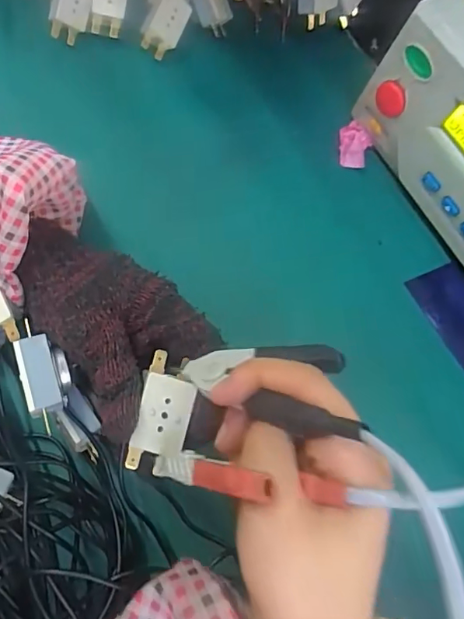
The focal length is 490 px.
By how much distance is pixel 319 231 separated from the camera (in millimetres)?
388

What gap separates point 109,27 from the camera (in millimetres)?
372

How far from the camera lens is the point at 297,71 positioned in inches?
16.27

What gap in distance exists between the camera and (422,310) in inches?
14.76

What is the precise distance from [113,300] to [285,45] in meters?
0.297

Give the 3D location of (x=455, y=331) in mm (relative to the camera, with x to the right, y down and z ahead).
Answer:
(142, 10, 372)

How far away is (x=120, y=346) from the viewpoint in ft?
0.800

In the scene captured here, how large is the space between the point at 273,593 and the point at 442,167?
27.8cm

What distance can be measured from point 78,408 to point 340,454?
13.6cm

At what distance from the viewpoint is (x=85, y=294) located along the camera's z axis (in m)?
0.245

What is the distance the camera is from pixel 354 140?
390 millimetres

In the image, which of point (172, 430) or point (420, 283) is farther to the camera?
point (420, 283)

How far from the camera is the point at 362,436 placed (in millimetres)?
192

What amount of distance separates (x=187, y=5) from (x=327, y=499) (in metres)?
0.369

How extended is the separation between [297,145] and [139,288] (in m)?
0.211

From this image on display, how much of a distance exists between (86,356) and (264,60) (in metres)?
0.307

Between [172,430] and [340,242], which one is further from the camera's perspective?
[340,242]

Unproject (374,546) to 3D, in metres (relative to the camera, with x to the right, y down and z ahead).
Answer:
(0.046, 0.083, 0.198)

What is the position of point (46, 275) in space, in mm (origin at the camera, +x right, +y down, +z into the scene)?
(-103, -20, 249)

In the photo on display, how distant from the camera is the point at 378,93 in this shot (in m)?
0.356

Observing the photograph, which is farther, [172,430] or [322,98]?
[322,98]
